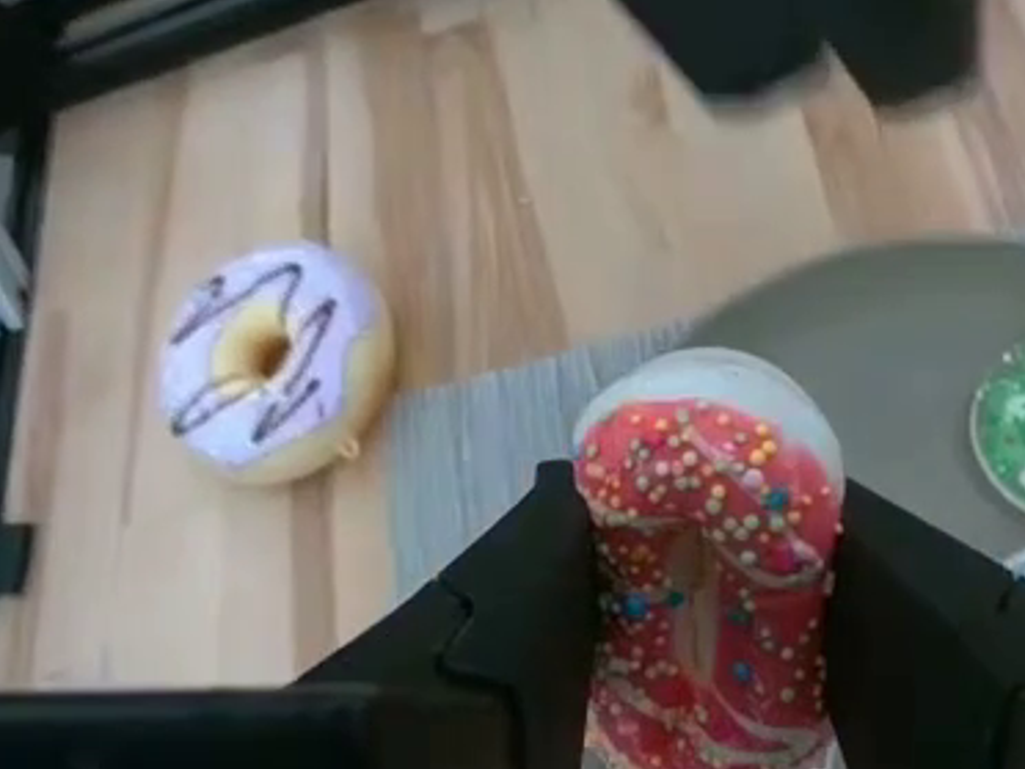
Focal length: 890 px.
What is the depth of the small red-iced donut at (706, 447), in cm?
8.9
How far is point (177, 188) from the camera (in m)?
0.368
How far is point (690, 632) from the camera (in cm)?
8.9
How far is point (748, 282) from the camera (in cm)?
28.0
